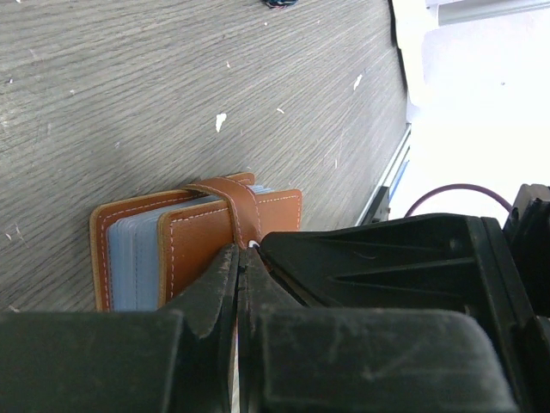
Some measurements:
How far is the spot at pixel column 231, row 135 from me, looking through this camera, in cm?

18.8 cm

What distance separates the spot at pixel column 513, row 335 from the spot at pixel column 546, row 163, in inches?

25.8 in

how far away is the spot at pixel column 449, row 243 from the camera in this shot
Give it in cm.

14.0 cm

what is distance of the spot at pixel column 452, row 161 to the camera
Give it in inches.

27.3 in

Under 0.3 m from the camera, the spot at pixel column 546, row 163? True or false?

False

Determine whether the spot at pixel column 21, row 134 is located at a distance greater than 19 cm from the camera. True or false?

False

